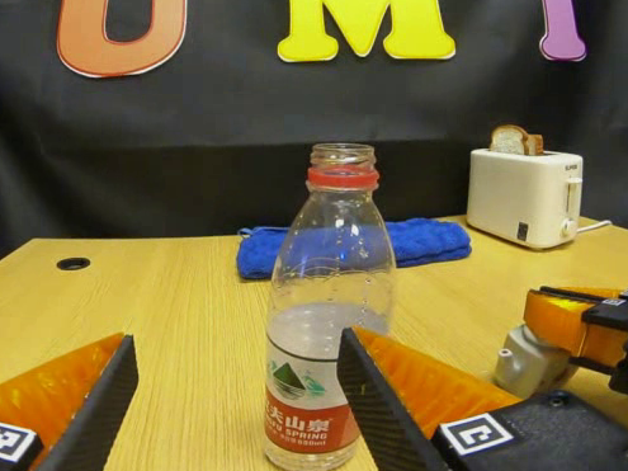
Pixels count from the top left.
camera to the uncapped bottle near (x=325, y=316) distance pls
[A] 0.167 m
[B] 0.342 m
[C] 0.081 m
[A] 0.167 m
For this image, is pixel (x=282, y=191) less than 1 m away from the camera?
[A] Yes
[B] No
[A] Yes
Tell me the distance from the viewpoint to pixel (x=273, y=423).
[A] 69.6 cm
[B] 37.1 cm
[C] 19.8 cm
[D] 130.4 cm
[C] 19.8 cm
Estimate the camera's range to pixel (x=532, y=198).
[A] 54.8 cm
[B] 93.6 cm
[A] 54.8 cm
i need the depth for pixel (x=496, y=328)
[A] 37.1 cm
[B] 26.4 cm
[A] 37.1 cm
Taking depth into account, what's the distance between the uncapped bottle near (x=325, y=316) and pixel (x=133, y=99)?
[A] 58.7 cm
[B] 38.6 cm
[A] 58.7 cm
